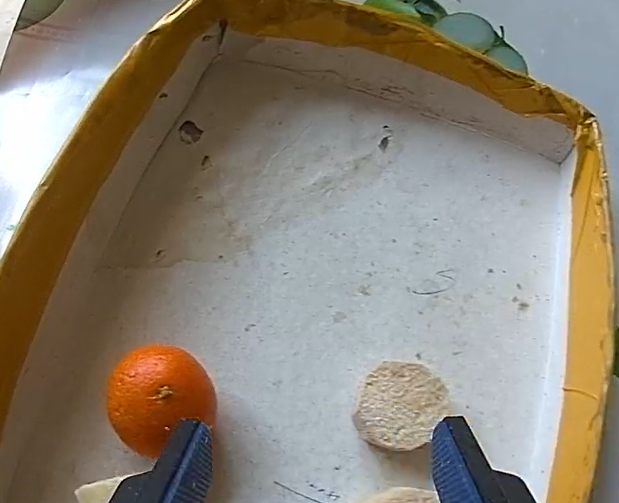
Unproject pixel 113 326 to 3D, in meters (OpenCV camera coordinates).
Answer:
(-0.073, 0.027, 0.180)

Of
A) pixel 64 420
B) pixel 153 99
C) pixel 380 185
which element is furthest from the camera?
pixel 380 185

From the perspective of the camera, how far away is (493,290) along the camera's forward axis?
19.9 cm

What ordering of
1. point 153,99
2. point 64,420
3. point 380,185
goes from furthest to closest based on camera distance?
point 380,185, point 153,99, point 64,420

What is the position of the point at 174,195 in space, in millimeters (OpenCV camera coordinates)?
(-55, -24, 205)

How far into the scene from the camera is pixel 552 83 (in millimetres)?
243

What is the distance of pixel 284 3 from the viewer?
0.678 ft

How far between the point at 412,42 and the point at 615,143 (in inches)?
4.92

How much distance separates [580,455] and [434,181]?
0.129m

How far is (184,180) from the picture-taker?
0.683ft

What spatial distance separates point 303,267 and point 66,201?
0.092 m

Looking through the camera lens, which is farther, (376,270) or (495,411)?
(376,270)

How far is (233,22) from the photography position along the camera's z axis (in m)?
0.215

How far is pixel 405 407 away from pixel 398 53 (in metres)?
0.153

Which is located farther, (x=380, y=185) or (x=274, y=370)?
(x=380, y=185)

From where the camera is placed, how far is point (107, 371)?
17.2cm

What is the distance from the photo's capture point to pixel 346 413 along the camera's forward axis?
17.3cm

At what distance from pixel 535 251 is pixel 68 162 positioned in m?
0.188

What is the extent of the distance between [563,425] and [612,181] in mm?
141

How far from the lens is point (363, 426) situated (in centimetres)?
16.0

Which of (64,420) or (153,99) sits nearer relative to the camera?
(64,420)

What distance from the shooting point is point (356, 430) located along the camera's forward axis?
0.559ft

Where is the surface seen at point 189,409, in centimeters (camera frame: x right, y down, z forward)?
(-3.6, 4.6, 14.5)
